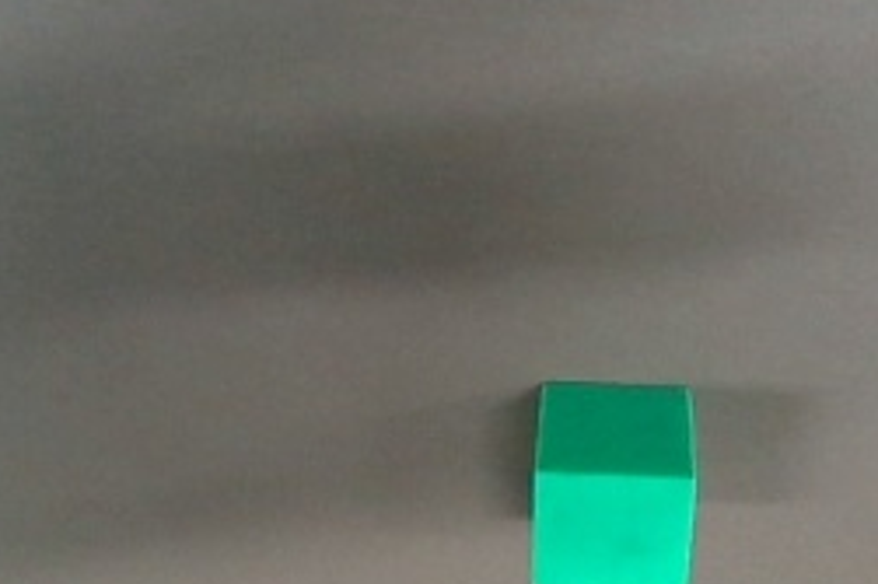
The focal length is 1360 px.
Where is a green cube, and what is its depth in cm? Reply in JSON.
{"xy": [620, 477], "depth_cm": 29.9}
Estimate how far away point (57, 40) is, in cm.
28.9
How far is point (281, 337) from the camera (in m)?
0.33
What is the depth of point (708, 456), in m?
0.34
